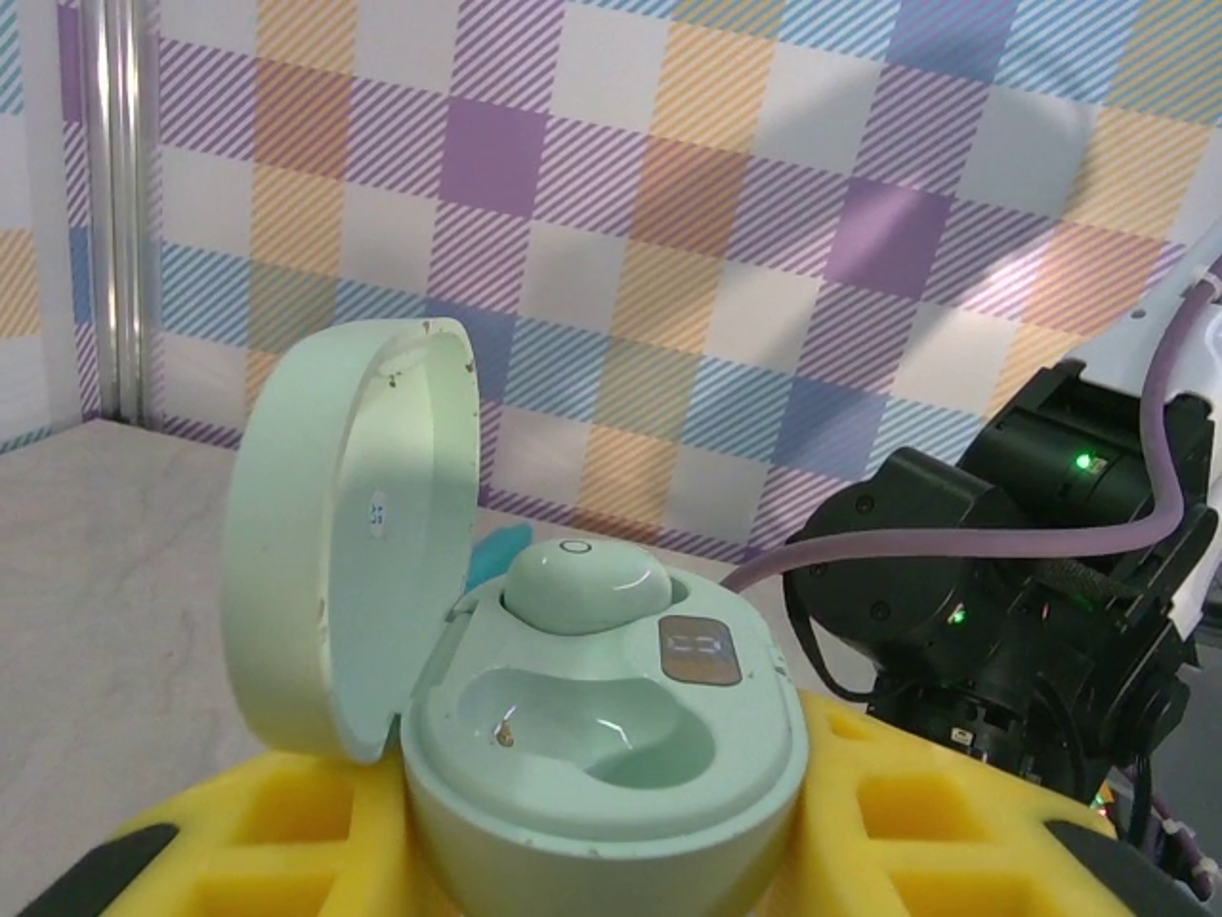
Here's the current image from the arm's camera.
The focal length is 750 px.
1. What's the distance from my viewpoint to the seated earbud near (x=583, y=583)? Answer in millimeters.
86 millimeters
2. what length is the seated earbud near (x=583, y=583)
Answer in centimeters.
2.0 centimeters
